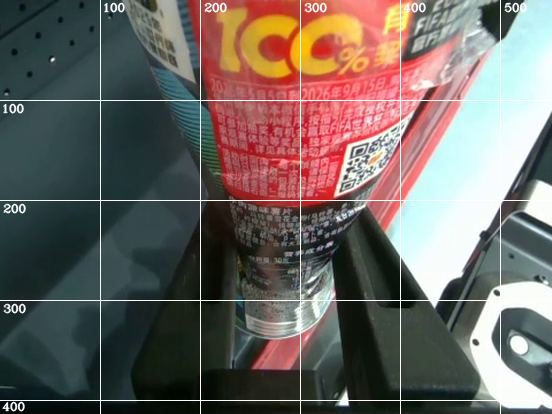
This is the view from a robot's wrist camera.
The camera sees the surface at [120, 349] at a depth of 22.3 cm.
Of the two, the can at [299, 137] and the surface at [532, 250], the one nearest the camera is the can at [299, 137].
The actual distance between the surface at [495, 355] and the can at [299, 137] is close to 40.3 cm.
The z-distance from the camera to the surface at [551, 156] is 46.4 cm.
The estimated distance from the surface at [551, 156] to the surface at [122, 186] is 47.8 cm.
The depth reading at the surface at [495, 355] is 36.8 cm.
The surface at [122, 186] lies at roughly 27.8 cm from the camera.
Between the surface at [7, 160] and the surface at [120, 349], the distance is 18.1 cm.
